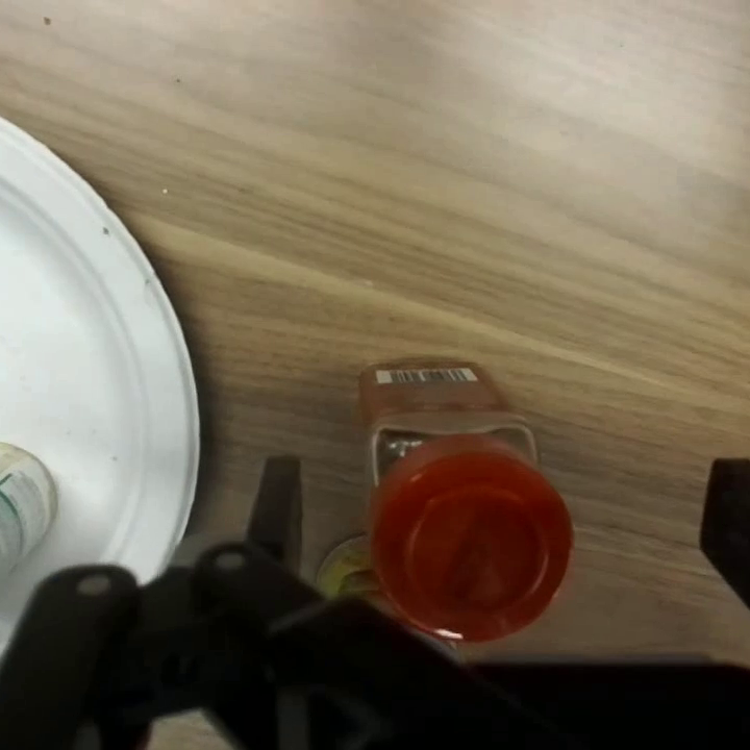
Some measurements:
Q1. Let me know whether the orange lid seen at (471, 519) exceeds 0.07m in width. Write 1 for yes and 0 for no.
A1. 0

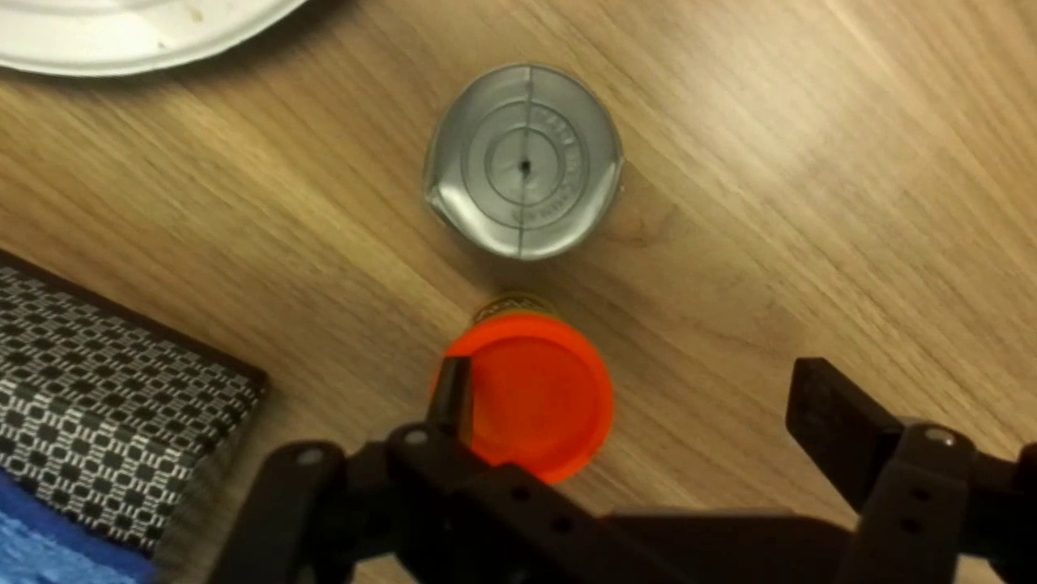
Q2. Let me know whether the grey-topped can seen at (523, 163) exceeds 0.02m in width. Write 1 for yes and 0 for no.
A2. 1

